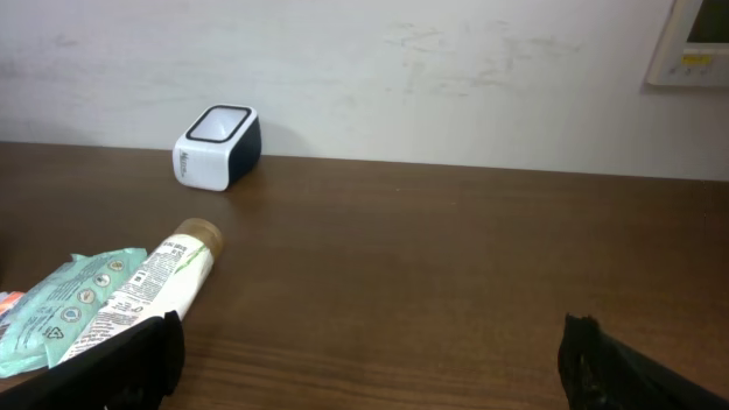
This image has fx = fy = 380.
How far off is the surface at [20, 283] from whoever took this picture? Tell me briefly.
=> It's about 35.7 centimetres away.
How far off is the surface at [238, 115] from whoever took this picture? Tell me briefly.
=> It's about 55.4 centimetres away.
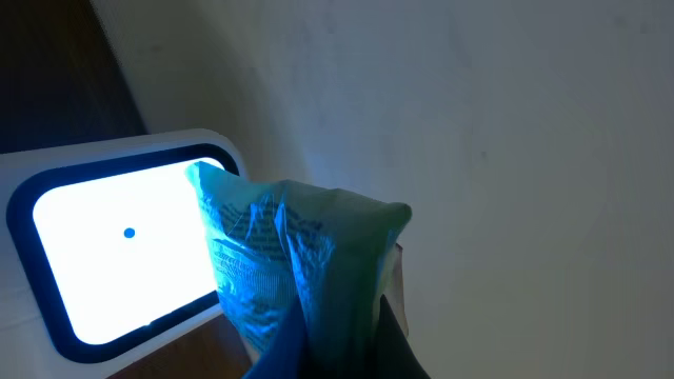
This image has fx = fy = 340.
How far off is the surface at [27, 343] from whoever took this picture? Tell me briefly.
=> It's about 11.5 centimetres away.
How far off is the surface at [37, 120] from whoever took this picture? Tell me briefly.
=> It's about 17.5 centimetres away.
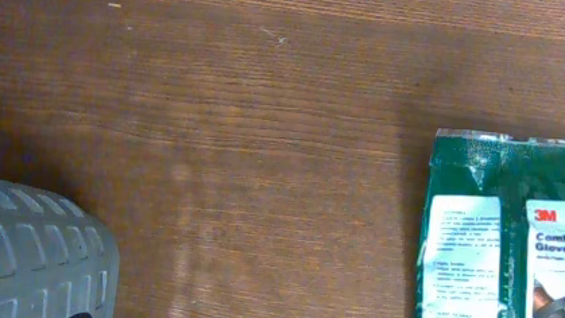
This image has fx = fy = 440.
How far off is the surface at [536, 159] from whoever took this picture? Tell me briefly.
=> It's about 28.9 centimetres away.
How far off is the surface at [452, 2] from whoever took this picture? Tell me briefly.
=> It's about 31.8 centimetres away.
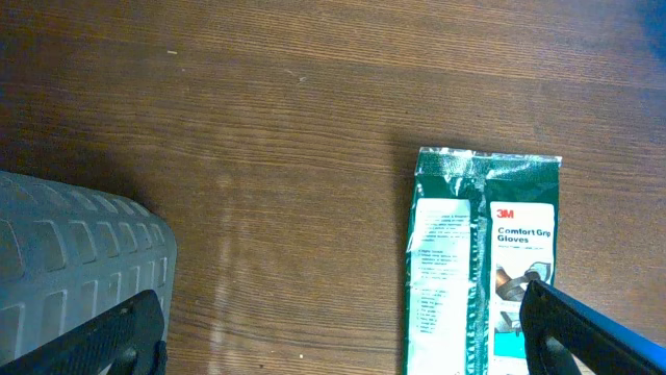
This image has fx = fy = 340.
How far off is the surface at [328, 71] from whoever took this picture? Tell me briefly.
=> It's about 32.2 centimetres away.
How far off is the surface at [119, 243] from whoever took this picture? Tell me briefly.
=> It's about 19.9 centimetres away.
